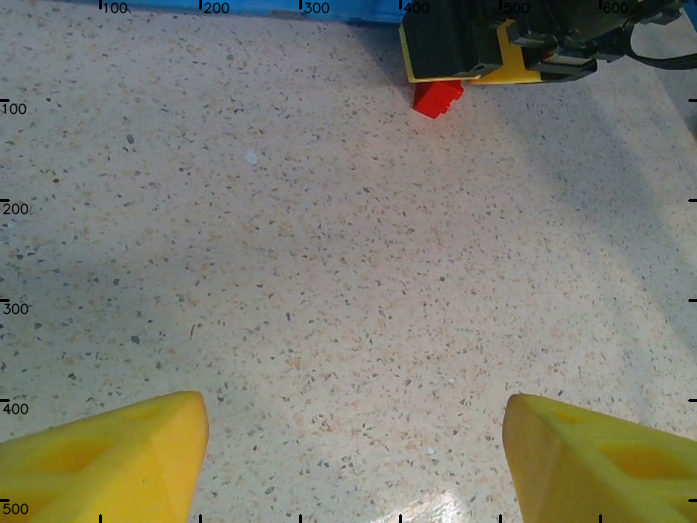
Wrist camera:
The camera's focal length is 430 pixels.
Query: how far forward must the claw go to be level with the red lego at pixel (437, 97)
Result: 248 millimetres
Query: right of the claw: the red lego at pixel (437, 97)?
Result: yes
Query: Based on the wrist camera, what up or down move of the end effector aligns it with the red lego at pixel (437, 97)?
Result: up by 40 millimetres
